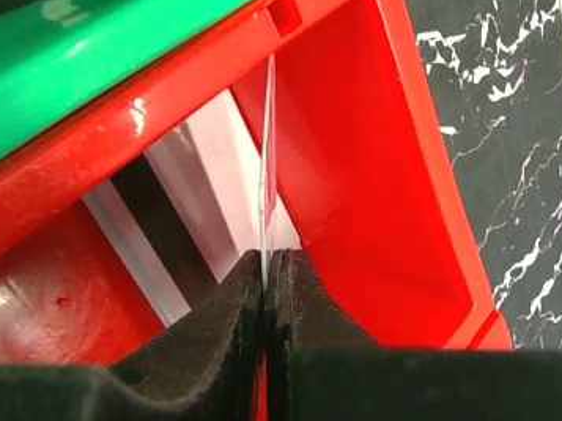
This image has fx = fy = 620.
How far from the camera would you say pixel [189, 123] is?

19.1 cm

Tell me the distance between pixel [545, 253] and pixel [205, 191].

25.7 cm

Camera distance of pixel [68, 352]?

18.1 cm

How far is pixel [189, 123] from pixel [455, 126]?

15.3 cm

